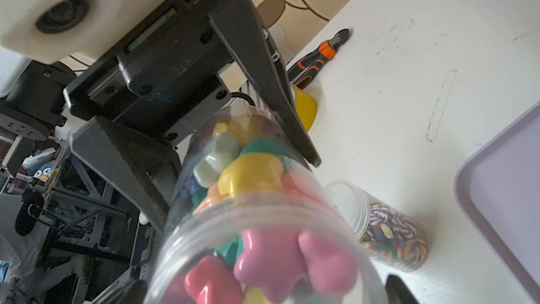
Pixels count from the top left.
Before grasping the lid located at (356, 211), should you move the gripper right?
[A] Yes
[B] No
A
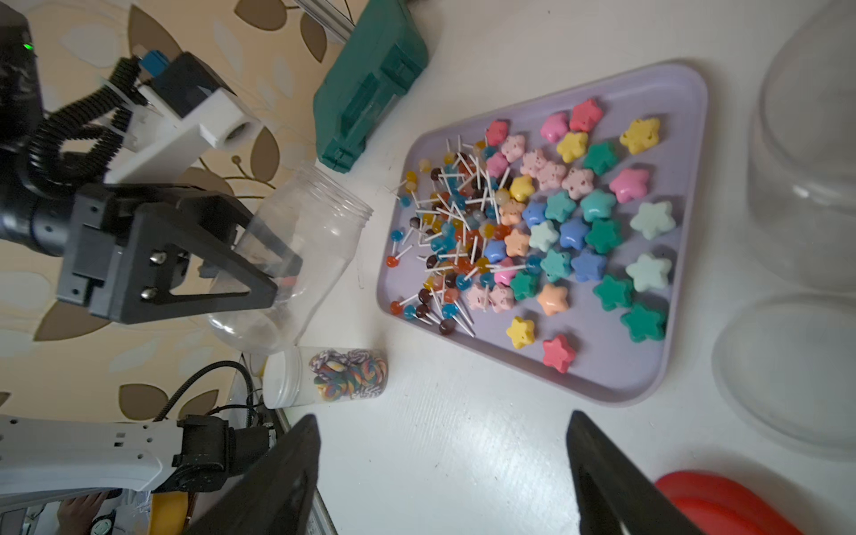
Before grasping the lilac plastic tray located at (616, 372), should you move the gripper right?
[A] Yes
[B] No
A
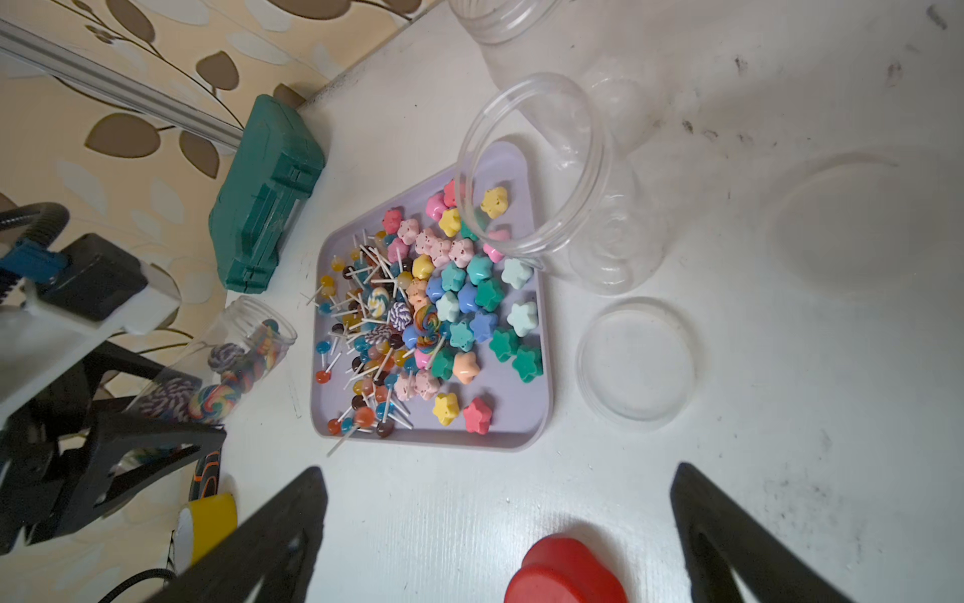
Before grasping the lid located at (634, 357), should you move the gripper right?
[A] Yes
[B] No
A
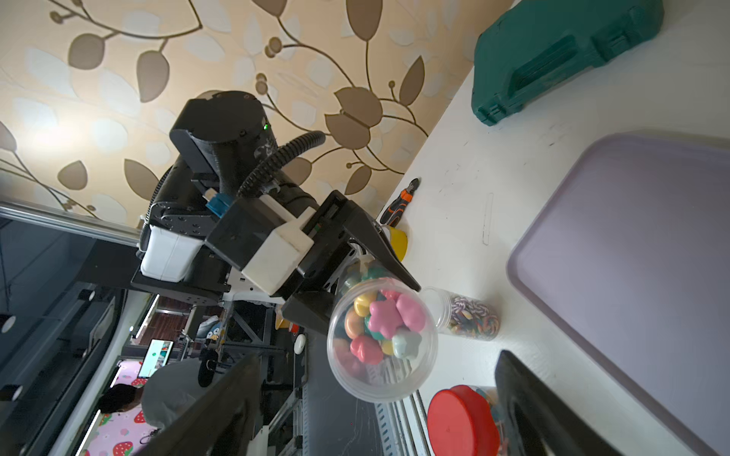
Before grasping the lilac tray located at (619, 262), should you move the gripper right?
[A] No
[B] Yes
B
